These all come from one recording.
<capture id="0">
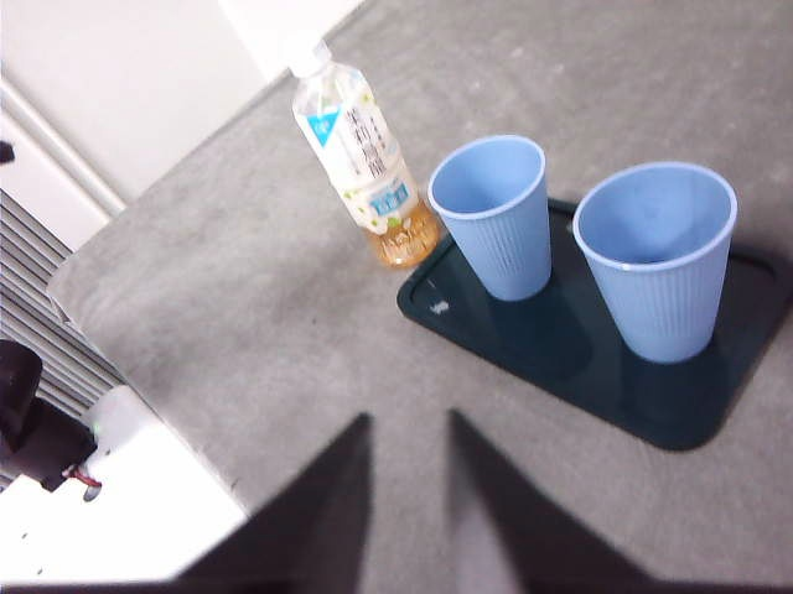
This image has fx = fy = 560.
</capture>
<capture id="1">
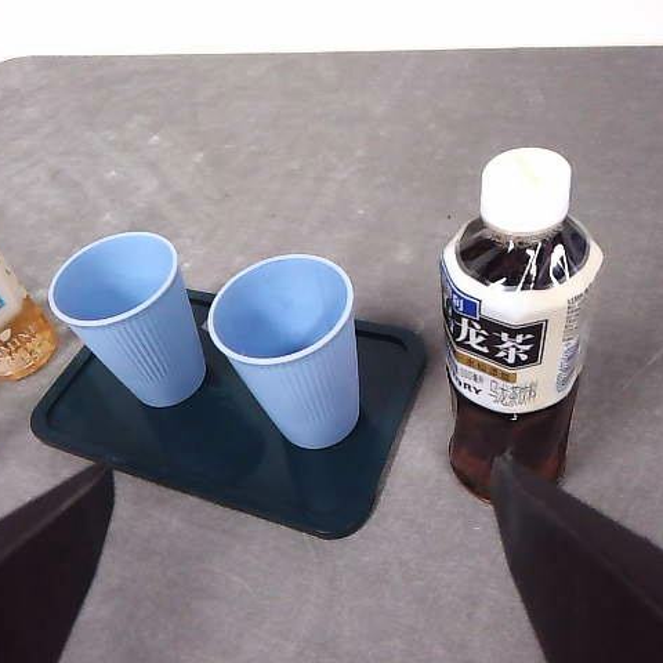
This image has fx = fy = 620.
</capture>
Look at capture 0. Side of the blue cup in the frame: right.
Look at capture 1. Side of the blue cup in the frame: left.
